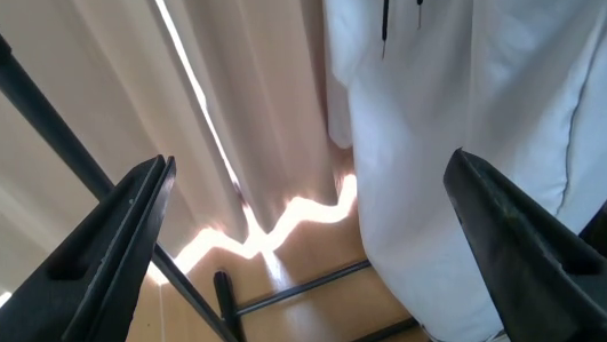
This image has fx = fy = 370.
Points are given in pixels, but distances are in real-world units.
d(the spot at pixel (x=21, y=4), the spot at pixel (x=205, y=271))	65.0 centimeters
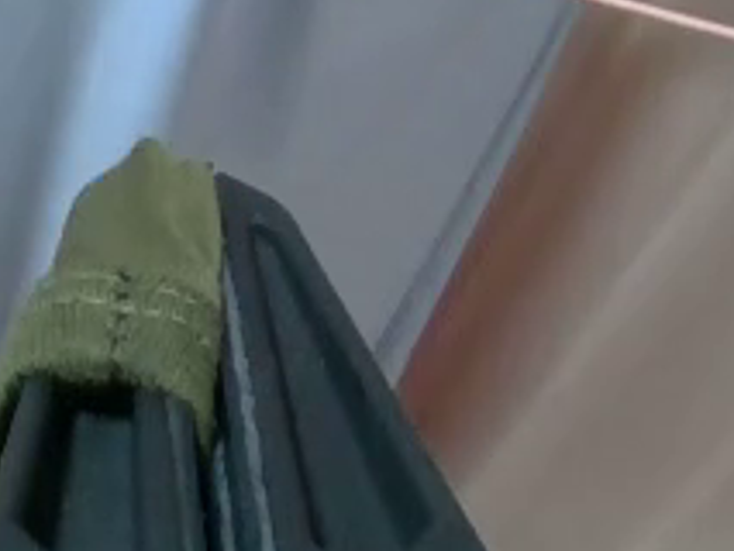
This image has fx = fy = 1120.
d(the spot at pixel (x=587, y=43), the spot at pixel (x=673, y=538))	32.4 centimeters
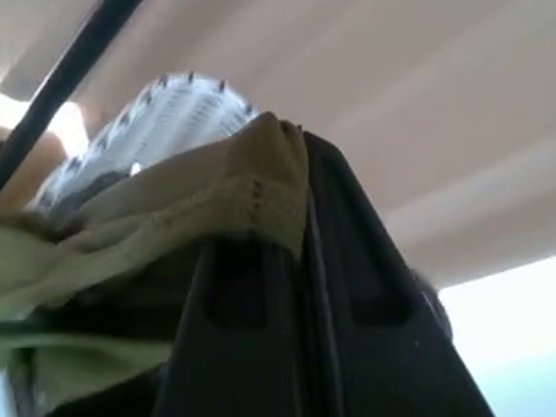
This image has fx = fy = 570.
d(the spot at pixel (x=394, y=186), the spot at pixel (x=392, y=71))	24.1 centimeters
